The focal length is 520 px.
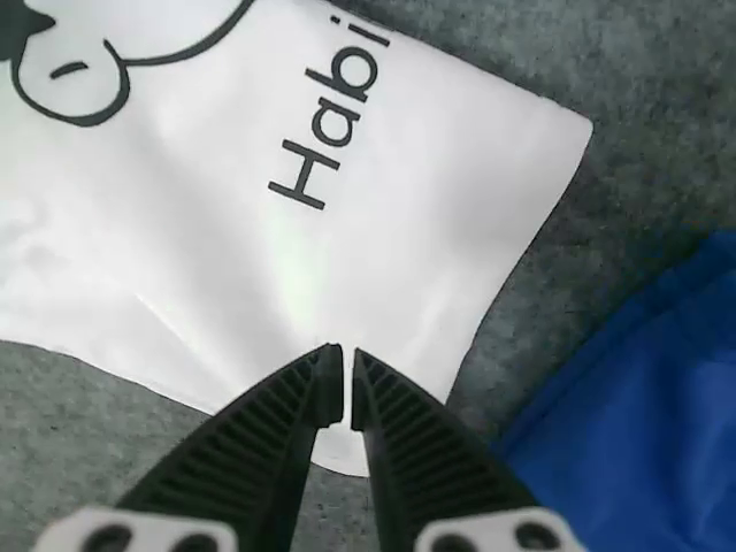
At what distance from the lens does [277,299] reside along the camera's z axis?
18.8 centimetres

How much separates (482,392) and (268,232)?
0.10 m

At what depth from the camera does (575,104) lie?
16.5cm

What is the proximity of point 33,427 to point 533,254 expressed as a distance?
204mm

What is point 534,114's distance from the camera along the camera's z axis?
0.545 feet

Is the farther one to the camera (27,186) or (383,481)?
(27,186)

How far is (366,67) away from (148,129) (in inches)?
2.84

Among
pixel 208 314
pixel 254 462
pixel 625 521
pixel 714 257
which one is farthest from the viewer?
pixel 625 521

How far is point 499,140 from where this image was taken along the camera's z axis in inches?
6.65

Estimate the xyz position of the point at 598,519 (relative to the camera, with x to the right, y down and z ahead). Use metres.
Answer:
(0.087, 0.097, 0.208)

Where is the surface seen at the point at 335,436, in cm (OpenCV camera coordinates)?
(-1.8, 6.5, 21.0)

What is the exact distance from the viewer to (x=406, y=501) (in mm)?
83

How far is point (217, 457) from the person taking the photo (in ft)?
0.30

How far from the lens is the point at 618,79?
16.3 centimetres

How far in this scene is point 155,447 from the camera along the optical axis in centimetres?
20.9

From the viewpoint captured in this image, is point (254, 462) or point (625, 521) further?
point (625, 521)

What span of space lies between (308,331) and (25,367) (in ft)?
0.35
